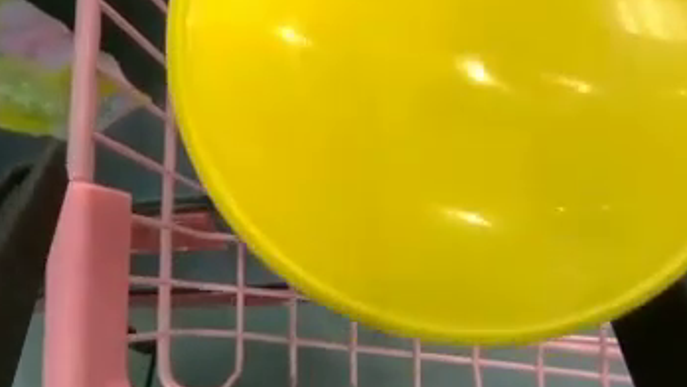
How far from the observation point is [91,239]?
0.552 ft

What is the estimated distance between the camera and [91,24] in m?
0.177

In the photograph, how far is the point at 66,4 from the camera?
0.418 metres

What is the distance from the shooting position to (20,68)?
12.40 inches

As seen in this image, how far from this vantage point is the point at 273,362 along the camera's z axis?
3.076 feet

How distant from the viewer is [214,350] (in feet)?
3.043

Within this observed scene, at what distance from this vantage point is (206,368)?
93.1 centimetres
